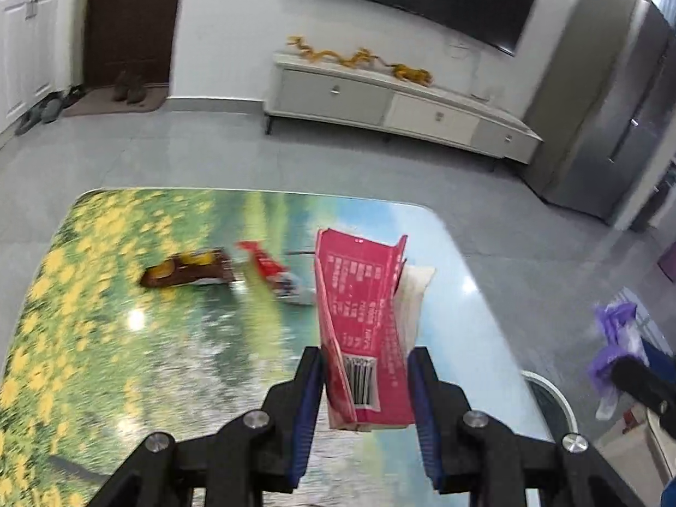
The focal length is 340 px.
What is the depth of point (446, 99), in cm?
173.9
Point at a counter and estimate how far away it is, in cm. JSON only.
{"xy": [99, 338], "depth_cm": 24.6}
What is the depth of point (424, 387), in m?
0.10
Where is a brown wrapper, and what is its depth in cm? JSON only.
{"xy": [186, 270], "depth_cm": 30.7}
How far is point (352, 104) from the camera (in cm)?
164.6
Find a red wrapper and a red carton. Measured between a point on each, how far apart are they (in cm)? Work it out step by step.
Red wrapper: pixel (271, 272), depth ≈ 34.0 cm
Red carton: pixel (364, 332), depth ≈ 11.0 cm
Offset across the image ≈ 10.0 cm
Depth offset = 34.0 − 11.0 = 23.0 cm
Distance = √(offset across the image² + depth offset²) = √(10.0² + 23.0²) = 25.1 cm
